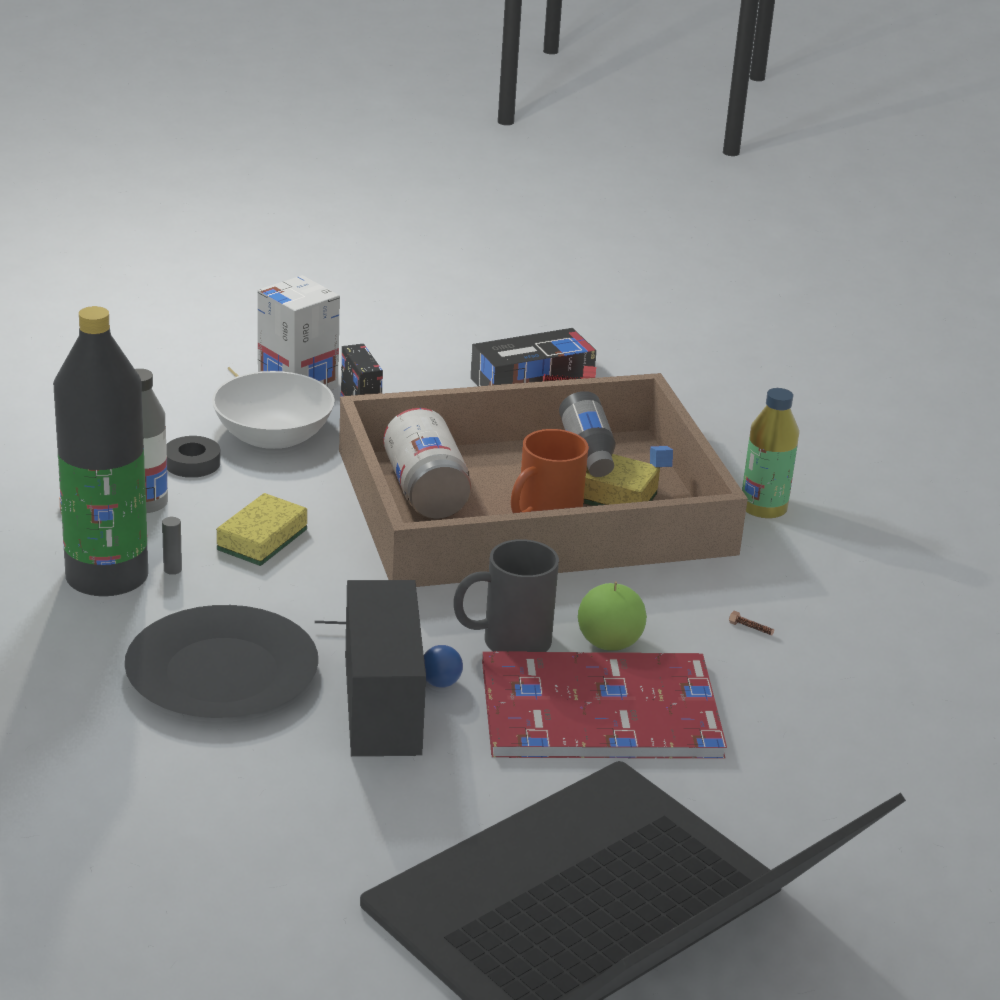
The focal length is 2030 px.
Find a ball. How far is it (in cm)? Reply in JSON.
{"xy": [442, 666], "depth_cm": 202.1}
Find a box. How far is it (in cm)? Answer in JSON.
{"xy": [384, 668], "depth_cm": 190.9}
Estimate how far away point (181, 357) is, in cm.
262.1
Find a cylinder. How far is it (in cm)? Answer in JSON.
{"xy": [172, 545], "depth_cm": 217.3}
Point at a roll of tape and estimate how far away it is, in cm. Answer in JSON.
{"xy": [193, 456], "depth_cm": 237.1}
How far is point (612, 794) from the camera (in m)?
1.900
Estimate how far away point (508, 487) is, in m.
2.384
